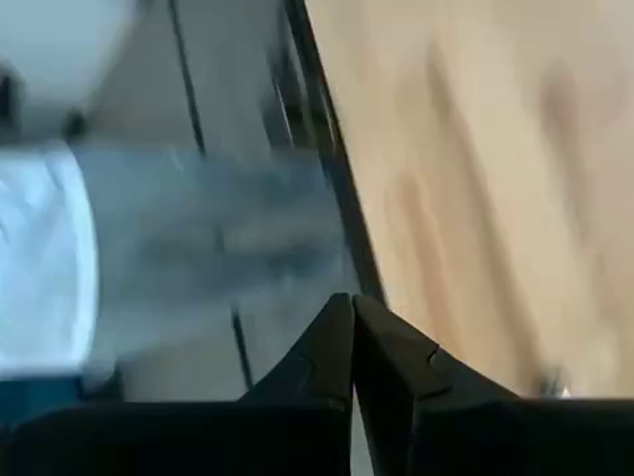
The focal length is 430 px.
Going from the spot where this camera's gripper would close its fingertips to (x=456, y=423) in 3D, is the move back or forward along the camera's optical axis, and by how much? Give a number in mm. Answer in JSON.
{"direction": "back", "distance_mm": 61}

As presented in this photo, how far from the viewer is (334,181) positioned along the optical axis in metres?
0.353

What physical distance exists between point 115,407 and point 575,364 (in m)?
0.256

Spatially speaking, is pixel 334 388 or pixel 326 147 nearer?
pixel 334 388

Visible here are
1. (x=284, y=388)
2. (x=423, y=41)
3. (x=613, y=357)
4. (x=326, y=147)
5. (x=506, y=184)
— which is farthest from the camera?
(x=326, y=147)

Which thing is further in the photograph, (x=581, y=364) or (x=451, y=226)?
(x=451, y=226)

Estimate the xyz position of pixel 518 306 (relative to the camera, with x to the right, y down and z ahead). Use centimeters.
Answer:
(11.8, 4.0, 25.2)

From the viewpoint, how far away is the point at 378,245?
1.069ft

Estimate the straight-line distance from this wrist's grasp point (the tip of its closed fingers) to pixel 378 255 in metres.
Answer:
0.220

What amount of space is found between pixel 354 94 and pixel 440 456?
319 mm

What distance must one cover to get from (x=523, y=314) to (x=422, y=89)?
16.0 cm

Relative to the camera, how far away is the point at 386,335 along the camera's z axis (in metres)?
0.081

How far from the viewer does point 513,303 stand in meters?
0.254

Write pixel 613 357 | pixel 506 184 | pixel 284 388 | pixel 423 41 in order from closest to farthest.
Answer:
pixel 284 388 < pixel 613 357 < pixel 506 184 < pixel 423 41

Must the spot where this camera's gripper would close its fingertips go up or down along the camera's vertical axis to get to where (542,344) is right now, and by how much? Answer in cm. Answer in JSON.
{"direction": "down", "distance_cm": 4.2}

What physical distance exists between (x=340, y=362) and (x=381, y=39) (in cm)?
30.4

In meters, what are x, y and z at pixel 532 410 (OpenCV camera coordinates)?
(0.018, 0.014, 0.036)

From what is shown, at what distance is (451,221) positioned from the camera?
281 millimetres

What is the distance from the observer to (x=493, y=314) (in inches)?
10.35

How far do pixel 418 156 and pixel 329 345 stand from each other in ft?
0.804

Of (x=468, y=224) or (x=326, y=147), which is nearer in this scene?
(x=468, y=224)

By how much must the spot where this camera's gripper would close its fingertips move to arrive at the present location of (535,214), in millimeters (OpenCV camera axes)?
(113, -32, 134)

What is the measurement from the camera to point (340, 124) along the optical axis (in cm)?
35.1

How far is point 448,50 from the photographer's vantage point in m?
0.280

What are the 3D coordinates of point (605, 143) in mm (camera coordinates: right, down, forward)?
(147, -48, 218)

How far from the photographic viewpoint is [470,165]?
27.0cm
